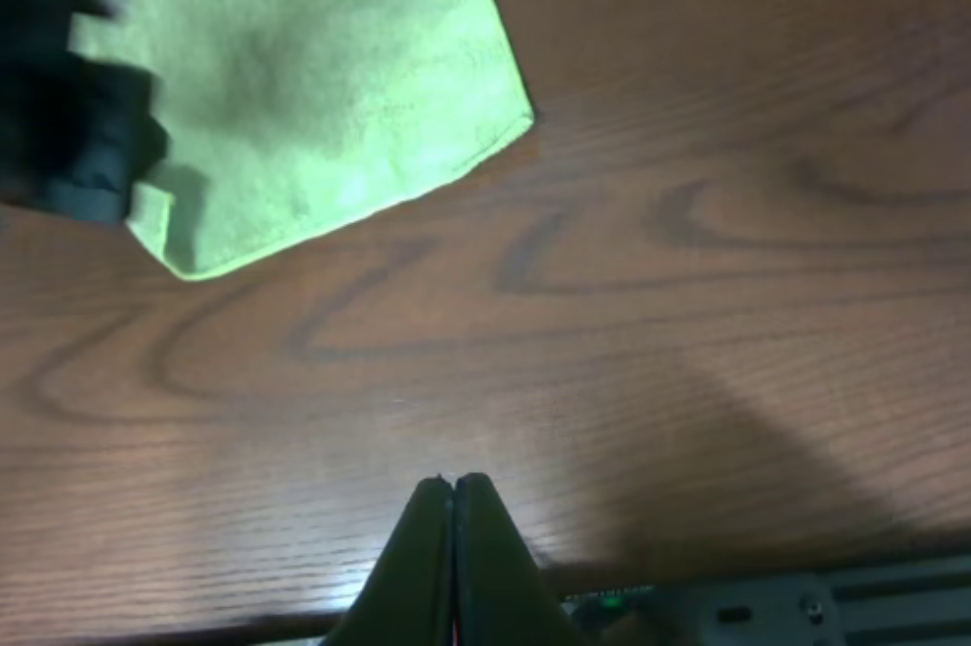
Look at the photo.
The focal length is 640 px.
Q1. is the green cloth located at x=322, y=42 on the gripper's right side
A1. No

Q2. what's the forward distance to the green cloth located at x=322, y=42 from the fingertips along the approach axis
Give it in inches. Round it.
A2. The green cloth located at x=322, y=42: 15in.

